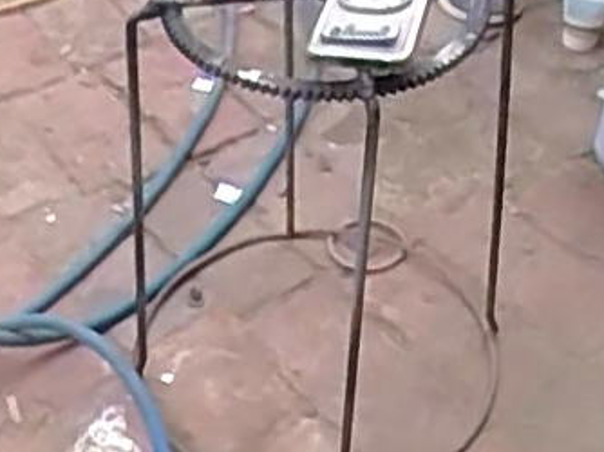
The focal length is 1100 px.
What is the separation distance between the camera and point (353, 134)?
4.430 feet

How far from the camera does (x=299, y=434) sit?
1.050 metres

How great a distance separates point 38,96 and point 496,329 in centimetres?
67.0

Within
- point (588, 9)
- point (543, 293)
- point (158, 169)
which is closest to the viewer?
point (543, 293)

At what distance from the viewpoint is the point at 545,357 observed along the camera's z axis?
44.06 inches

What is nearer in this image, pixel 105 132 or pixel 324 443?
pixel 324 443

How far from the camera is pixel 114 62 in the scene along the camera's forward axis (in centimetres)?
143.9

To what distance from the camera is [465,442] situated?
103.9 cm

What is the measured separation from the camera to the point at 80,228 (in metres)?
1.229

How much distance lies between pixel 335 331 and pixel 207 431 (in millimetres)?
173

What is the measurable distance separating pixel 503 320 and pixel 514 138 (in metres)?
0.370

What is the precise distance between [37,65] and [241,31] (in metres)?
0.292

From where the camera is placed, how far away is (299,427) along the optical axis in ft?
3.464

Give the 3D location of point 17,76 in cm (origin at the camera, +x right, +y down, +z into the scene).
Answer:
(-38.1, -19.9, 145.5)

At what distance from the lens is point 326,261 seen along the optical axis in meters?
1.208

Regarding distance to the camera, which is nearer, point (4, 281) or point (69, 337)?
point (69, 337)

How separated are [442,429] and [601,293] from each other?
255 mm

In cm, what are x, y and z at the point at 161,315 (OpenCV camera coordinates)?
(-14.6, 9.3, 115.2)

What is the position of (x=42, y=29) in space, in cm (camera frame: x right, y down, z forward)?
(-35.9, -27.1, 150.1)

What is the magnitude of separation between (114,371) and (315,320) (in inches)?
8.83

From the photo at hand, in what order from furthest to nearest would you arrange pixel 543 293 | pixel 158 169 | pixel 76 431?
pixel 158 169 → pixel 543 293 → pixel 76 431

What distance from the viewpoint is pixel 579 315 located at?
115.2 cm

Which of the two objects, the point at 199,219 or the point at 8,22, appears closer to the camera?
the point at 199,219
